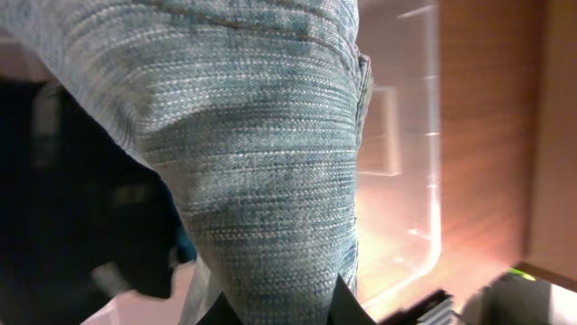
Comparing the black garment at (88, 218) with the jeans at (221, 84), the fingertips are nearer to the jeans.
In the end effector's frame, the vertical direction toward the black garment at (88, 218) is down.
